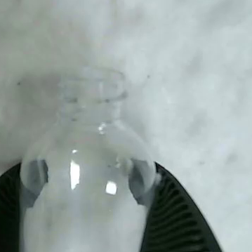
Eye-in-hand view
Input: Where along the depth axis is the surface at (201, 97), counting from the camera, in centimetres? Tell me briefly.
Output: It's about 13.8 centimeters away.
Input: Where along the depth axis is the surface at (102, 53), counting from the camera, in centimetres? Tell me briefly.
Output: It's about 12.7 centimeters away.
Input: Where along the depth axis is the surface at (6, 110), counting from the camera, in centimetres? Tell me briefly.
Output: It's about 12.6 centimeters away.
Input: Where along the depth axis is the surface at (116, 92), counting from the camera, in centimetres? Tell me briefly.
Output: It's about 13.3 centimeters away.
Input: Where along the depth axis is the surface at (56, 182), counting from the camera, in centimetres? Tell me briefly.
Output: It's about 13.5 centimeters away.
Input: Where along the depth axis is the surface at (63, 42), counting from the camera, in centimetres? Tell me briefly.
Output: It's about 12.3 centimeters away.
